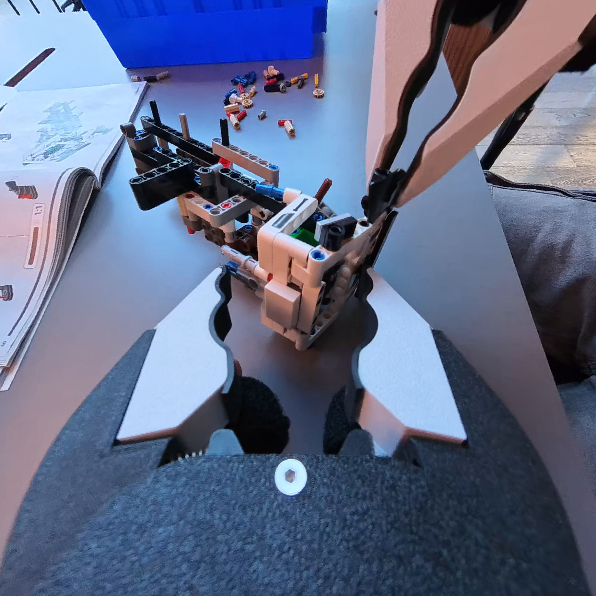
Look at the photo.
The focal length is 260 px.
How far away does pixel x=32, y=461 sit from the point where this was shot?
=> 0.146 meters
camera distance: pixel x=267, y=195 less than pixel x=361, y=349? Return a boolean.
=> False
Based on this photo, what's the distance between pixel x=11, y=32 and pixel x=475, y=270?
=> 0.825 meters
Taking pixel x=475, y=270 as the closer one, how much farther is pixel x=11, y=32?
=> 0.266 meters
